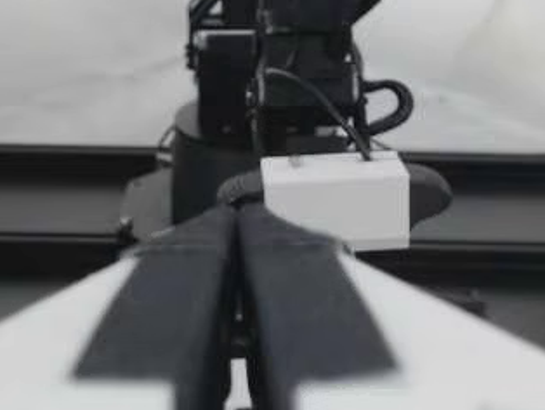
Input: Is the spot at pixel [448, 332] in front of the spot at pixel [78, 172], as seen from the camera? True or false?
Output: True
Input: Is the spot at pixel [127, 223] in front of the spot at pixel [526, 79], as seen from the camera? True or false?
Output: True
Input: Is the spot at pixel [544, 259] in front of the spot at pixel [18, 357], as seen from the camera? True or false?
Output: False
Input: Let me check the distance from the spot at pixel [18, 357] to the spot at pixel [448, 332]. (Unit: metres)
Output: 0.030
Input: So how far is the spot at pixel [481, 59] from the spot at pixel [127, 223]? (Unit: metres)
Output: 0.371
Input: Please tell me the depth of the spot at pixel [481, 59] as seen from the camera. (Unit: metres)
Output: 0.972
Input: Find the real distance, not the image one, between the spot at pixel [78, 172] and the spot at pixel [544, 259]. (Unit: metres)
Output: 0.374
